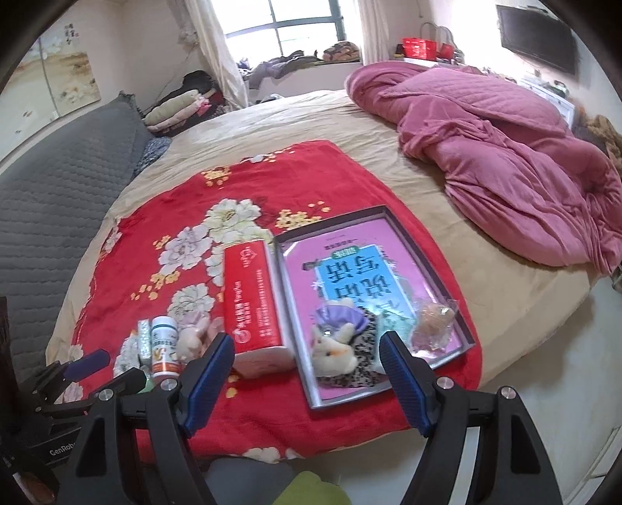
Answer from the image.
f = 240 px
Prompt: I'd like to know the distance between pixel [131, 374] and pixel [345, 119]. Answer in millimeters. Digits only.
Response: 1103

Prompt: what is distance of pixel [221, 406] to the camera
Answer in millimeters. Digits only.
Response: 265

Prompt: pixel [131, 374] further than 300 millimetres from cam
Answer yes or no.
Response: No.

Prompt: Estimate depth: pixel [262, 349]. Answer in millimeters. Digits only.
Response: 249

Prompt: When you look at this photo, can you tell me which of the two, pixel [345, 119] or pixel [130, 178], is positioned farther away from the camera that took it?
Response: pixel [130, 178]

Prompt: Q: distance between pixel [189, 396] and pixel [187, 88] in millimeters? Digits only.
Response: 2766

